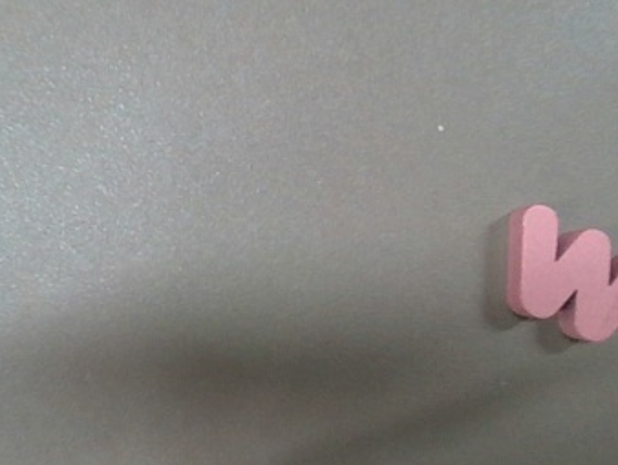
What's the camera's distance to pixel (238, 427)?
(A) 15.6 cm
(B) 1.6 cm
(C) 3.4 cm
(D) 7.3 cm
(A)

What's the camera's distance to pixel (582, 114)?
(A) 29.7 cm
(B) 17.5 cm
(B)

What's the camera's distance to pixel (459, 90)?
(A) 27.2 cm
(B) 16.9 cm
(B)

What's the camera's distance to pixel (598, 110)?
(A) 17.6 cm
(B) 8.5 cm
(A)

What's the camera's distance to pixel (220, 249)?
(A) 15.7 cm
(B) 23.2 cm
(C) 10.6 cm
(A)

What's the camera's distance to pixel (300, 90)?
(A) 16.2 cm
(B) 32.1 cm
(A)

